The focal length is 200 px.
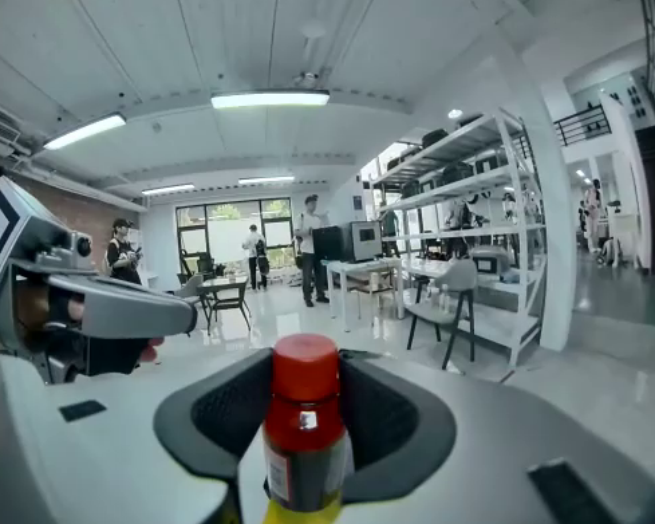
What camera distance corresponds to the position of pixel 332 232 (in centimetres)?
266.8

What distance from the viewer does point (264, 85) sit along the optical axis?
174.6 centimetres

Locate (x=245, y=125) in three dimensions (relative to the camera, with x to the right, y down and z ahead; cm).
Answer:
(-117.0, -202.2, 245.8)

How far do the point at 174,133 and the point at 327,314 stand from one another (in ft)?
11.748

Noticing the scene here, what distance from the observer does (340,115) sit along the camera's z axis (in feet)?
8.556

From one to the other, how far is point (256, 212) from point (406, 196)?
4.073 m

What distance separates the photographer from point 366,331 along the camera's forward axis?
230.7 centimetres

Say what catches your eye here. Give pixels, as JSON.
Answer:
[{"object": "red cap", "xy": [306, 367]}]

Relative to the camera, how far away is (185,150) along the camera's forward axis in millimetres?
2711

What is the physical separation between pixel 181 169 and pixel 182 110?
83.72 inches

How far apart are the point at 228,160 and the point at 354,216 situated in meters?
3.784

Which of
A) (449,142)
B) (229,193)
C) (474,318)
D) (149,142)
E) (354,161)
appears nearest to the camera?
(449,142)

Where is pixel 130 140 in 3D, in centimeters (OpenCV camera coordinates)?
(-290.2, -180.7, 187.6)

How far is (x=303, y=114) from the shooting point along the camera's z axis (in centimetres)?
246.6

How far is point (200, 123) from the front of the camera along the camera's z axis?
2.140m

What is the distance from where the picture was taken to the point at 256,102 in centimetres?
159.0

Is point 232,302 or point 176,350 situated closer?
point 176,350

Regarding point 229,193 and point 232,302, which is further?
point 229,193
